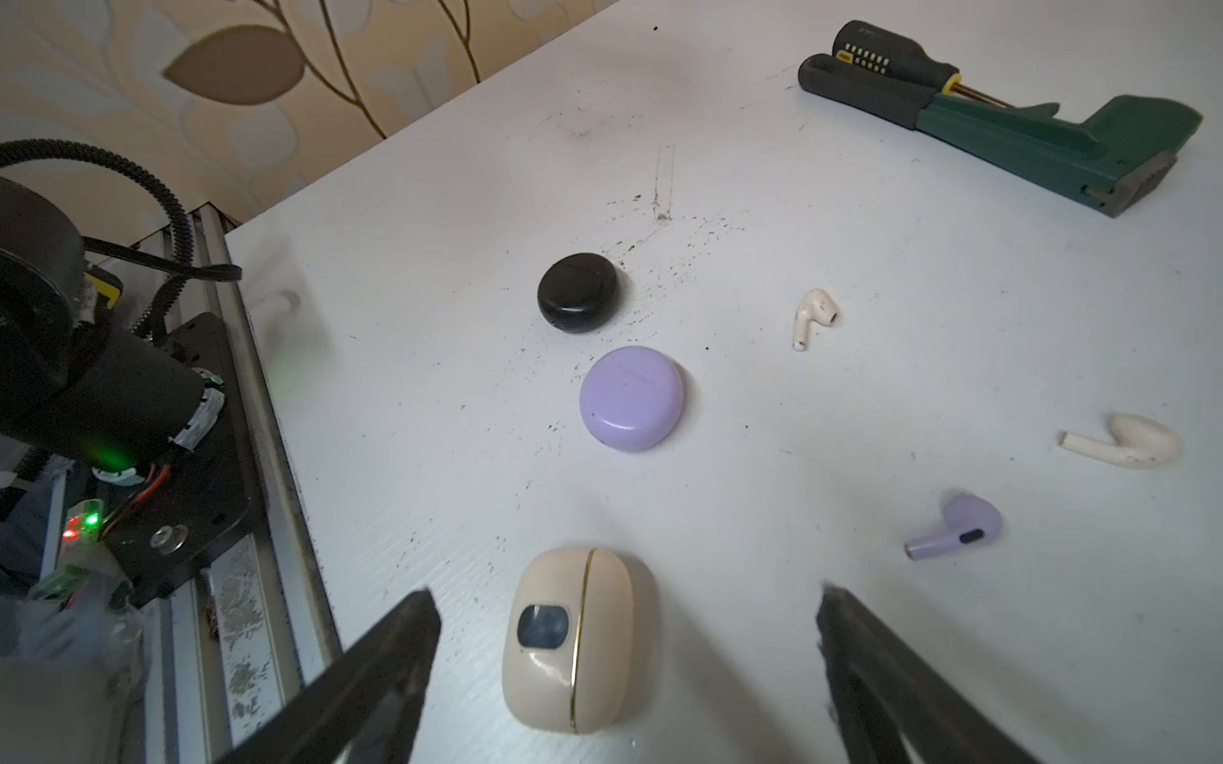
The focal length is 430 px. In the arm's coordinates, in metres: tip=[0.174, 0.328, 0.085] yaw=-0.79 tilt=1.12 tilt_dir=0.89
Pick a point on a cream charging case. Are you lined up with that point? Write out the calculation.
Cream charging case: pixel (569, 635)
Going straight down, the gripper lands at: (667, 658)
Gap right in the image ≈ -0.029 m
Gap up in the image ≈ 0.003 m
Image right, in the arm's axes = (cos(yaw), sin(yaw)) = (cos(-0.79), sin(-0.79)) = (0.704, -0.710)
Image up, in the arm's axes = (-sin(yaw), cos(yaw)) = (0.710, 0.704)
Move = gap right × image right + gap up × image up = -0.029 × (0.704, -0.710) + 0.003 × (0.710, 0.704) = (-0.018, 0.023) m
Target = tip + move = (0.174, 0.328) + (-0.018, 0.023) = (0.156, 0.351) m
Distance to move = √((-0.018)² + 0.023²) = 0.029 m
Lined up (within 0.02 m)? 0.029 ≥ 0.02, so no
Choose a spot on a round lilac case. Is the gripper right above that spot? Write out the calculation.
Round lilac case: pixel (632, 396)
Going straight down, the gripper lands at: (667, 658)
Gap right in the image ≈ -0.008 m
Gap up in the image ≈ 0.093 m
Image right, in the arm's axes = (cos(yaw), sin(yaw)) = (cos(-0.79), sin(-0.79)) = (0.704, -0.710)
Image up, in the arm's axes = (-sin(yaw), cos(yaw)) = (0.710, 0.704)
Move = gap right × image right + gap up × image up = -0.008 × (0.704, -0.710) + 0.093 × (0.710, 0.704) = (0.060, 0.071) m
Target = tip + move = (0.174, 0.328) + (0.060, 0.071) = (0.234, 0.399) m
Distance to move = √(0.060² + 0.071²) = 0.093 m
Lined up (within 0.02 m)? 0.093 ≥ 0.02, so no
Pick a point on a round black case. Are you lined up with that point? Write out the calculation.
Round black case: pixel (579, 291)
Going straight down, the gripper lands at: (667, 658)
Gap right in the image ≈ -0.038 m
Gap up in the image ≈ 0.162 m
Image right, in the arm's axes = (cos(yaw), sin(yaw)) = (cos(-0.79), sin(-0.79)) = (0.704, -0.710)
Image up, in the arm's axes = (-sin(yaw), cos(yaw)) = (0.710, 0.704)
Move = gap right × image right + gap up × image up = -0.038 × (0.704, -0.710) + 0.162 × (0.710, 0.704) = (0.088, 0.141) m
Target = tip + move = (0.174, 0.328) + (0.088, 0.141) = (0.262, 0.469) m
Distance to move = √(0.088² + 0.141²) = 0.166 m
Lined up (within 0.02 m)? 0.166 ≥ 0.02, so no
